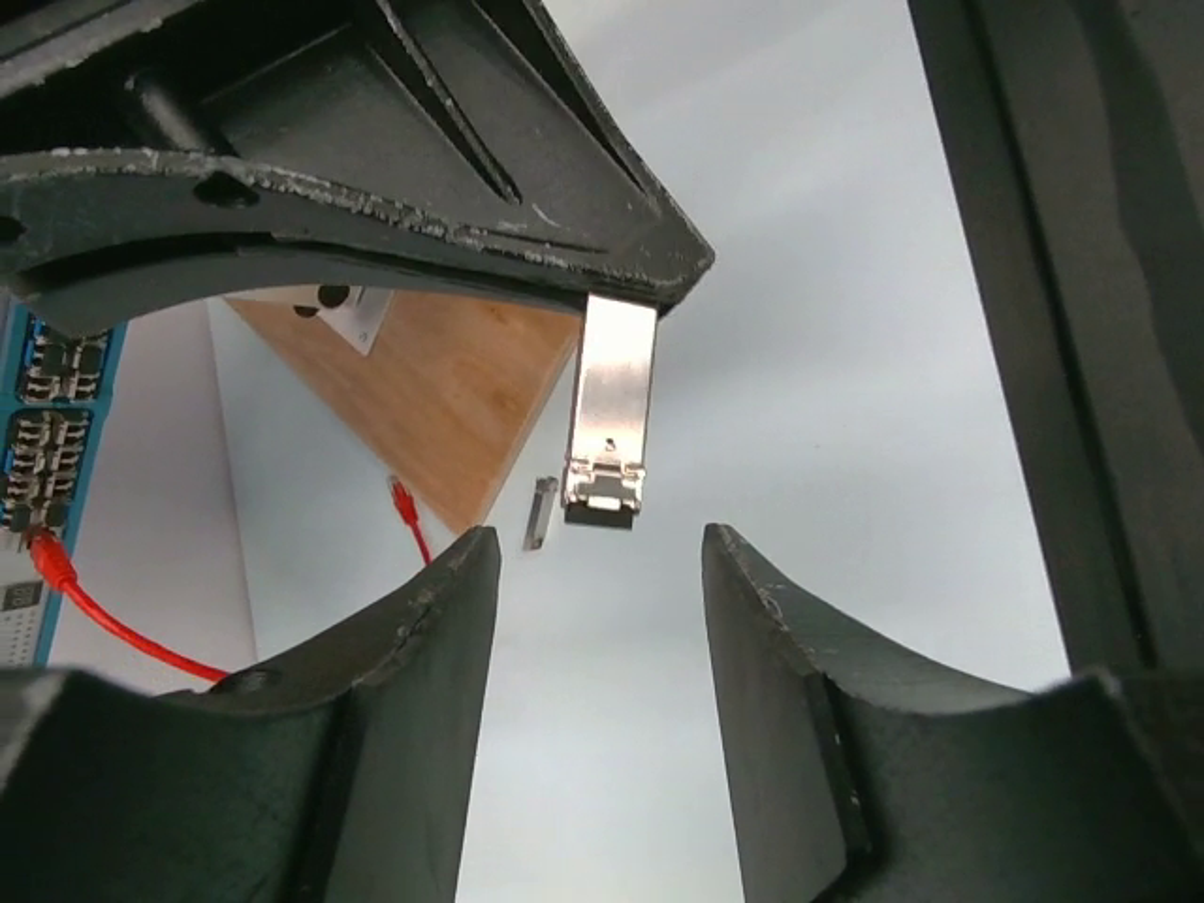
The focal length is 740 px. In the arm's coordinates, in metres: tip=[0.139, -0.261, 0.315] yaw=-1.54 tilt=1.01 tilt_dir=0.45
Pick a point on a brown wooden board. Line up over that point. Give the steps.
Brown wooden board: at (444, 399)
Going straight down, the gripper lands at: (906, 490)
Offset right in the image ~ -0.332 m
Offset up in the image ~ 0.065 m
Image right, in the arm's axes = (cos(yaw), sin(yaw)) = (cos(-1.54), sin(-1.54)) = (0.031, -1.000)
Image up, in the arm's axes = (-sin(yaw), cos(yaw)) = (1.000, 0.031)
Move = offset right * image right + offset up * image up = -0.332 * (0.031, -1.000) + 0.065 * (1.000, 0.031) = (0.055, 0.334) m
Target = tip + move = (0.139, -0.261) + (0.055, 0.334) = (0.194, 0.073) m
Distance to move = sqrt(0.055**2 + 0.334**2) = 0.338 m
Lined up already (within 0.02 m)? 0.338 >= 0.02, so no
